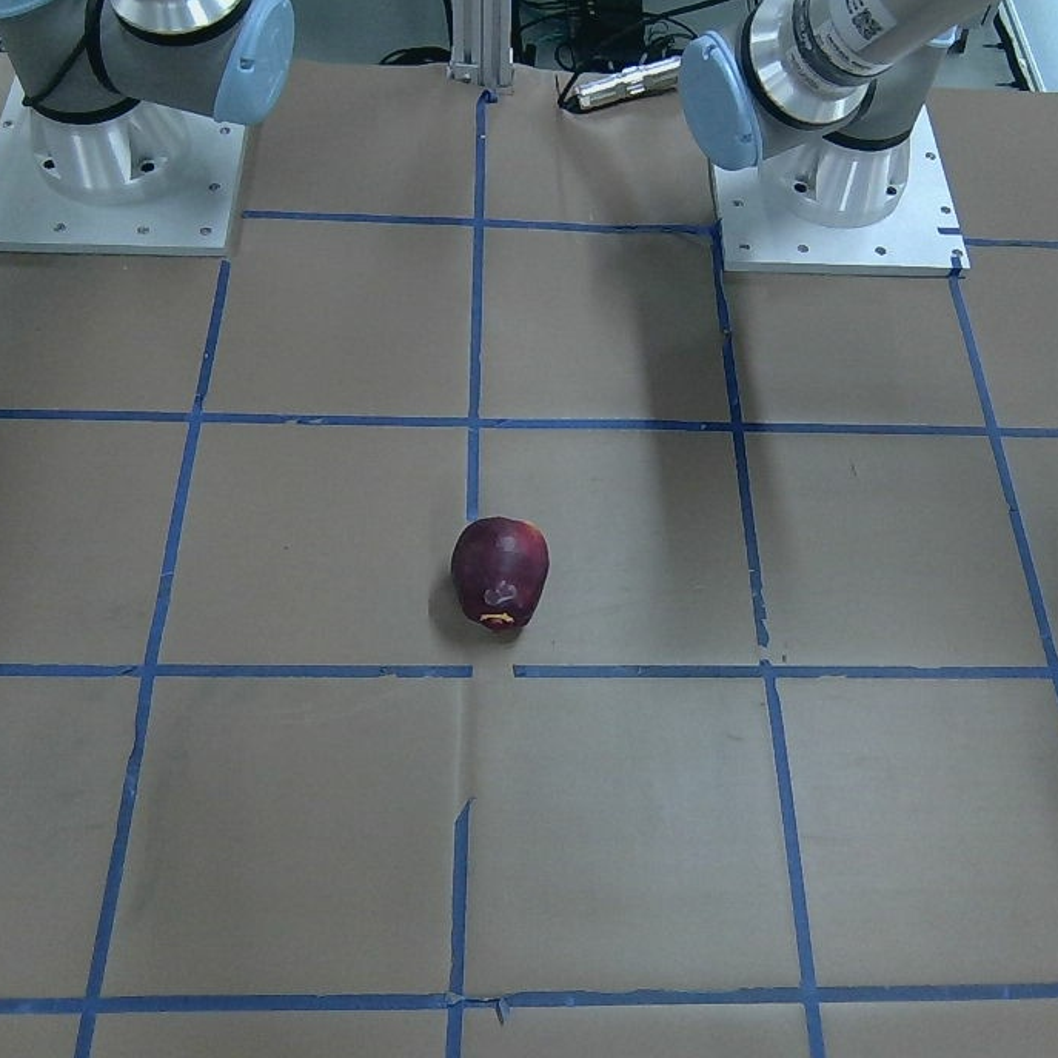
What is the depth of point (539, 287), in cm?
105.4
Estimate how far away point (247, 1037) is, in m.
0.718
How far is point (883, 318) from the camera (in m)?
1.052
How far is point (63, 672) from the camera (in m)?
0.837
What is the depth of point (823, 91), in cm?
86.0
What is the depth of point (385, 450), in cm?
95.1
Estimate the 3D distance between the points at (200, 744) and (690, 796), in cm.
37.3
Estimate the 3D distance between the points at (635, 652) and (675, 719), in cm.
6.3
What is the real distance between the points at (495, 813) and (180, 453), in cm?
42.1
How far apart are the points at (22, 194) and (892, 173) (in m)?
0.865
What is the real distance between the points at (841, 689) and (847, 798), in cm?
8.7
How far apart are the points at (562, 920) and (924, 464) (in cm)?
51.5
